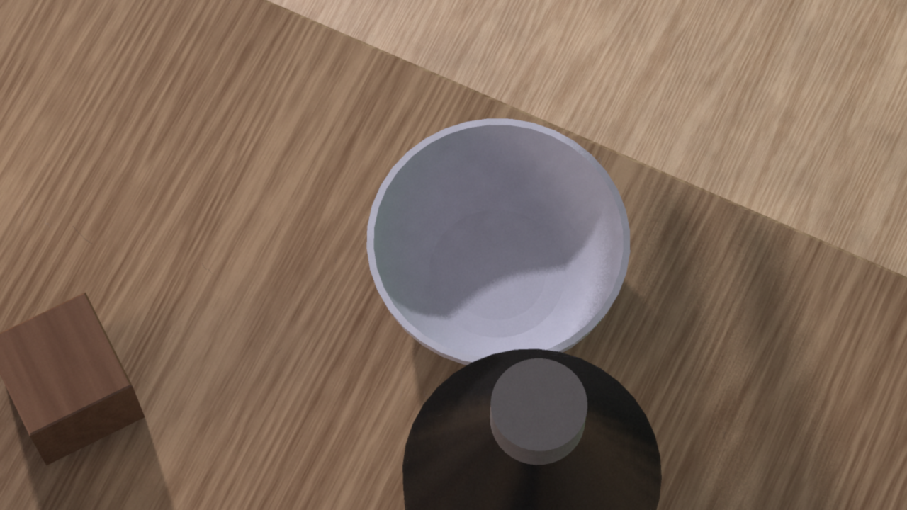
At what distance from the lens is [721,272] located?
3.708ft

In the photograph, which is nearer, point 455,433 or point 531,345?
point 455,433

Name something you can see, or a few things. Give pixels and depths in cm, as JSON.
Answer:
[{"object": "cube", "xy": [66, 379], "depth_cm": 106.4}]

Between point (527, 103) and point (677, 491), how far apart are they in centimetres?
99.9

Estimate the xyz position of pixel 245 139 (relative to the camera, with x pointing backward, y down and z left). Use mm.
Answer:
(-1153, -52, 95)

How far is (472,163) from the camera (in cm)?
112.3

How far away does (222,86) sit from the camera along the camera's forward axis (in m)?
1.162

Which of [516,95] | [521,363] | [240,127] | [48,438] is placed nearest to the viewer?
[521,363]

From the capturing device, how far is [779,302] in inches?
44.30

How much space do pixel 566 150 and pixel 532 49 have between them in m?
0.988

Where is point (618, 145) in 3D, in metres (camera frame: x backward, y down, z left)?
(-2.055, -0.089, -0.134)

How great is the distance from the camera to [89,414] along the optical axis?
3.503 feet

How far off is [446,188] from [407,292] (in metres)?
0.052

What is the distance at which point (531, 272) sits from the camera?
3.694ft

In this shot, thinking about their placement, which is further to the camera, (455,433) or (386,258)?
(386,258)

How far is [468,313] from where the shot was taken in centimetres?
111.9

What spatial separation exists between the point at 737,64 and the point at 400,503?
1053 millimetres

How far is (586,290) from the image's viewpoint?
1111 millimetres
